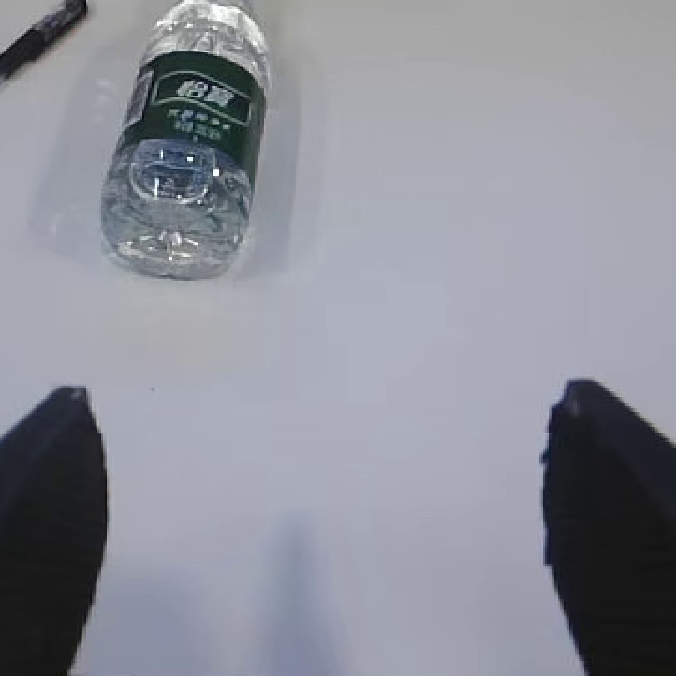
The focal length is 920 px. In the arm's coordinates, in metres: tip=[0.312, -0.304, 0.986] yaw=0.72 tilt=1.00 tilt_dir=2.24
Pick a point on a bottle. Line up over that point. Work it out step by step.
Bottle: pixel (190, 122)
Going straight down, the gripper lands at: (255, 655)
Offset right in the image ≈ -0.033 m
Offset up in the image ≈ 0.191 m
Image right, in the arm's axes = (cos(yaw), sin(yaw)) = (cos(0.72), sin(0.72)) = (0.752, 0.659)
Image up, in the arm's axes = (-sin(yaw), cos(yaw)) = (-0.659, 0.752)
Move = offset right × image right + offset up × image up = -0.033 × (0.752, 0.659) + 0.191 × (-0.659, 0.752) = (-0.151, 0.122) m
Target = tip + move = (0.312, -0.304) + (-0.151, 0.122) = (0.161, -0.182) m
Distance to move = √((-0.151)² + 0.122²) = 0.194 m
Already lined up (within 0.02 m)? 0.194 ≥ 0.02, so no
